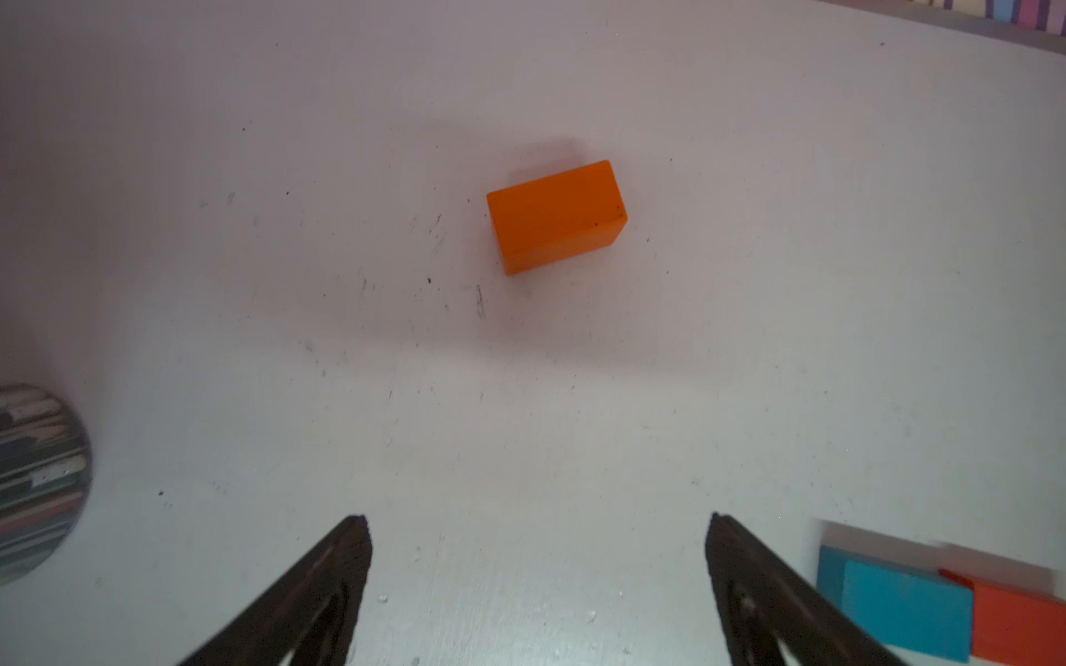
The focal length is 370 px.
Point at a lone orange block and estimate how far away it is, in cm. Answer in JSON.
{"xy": [557, 216], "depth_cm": 16.8}
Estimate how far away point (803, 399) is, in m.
0.191
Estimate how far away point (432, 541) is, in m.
0.174
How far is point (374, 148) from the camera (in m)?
0.200
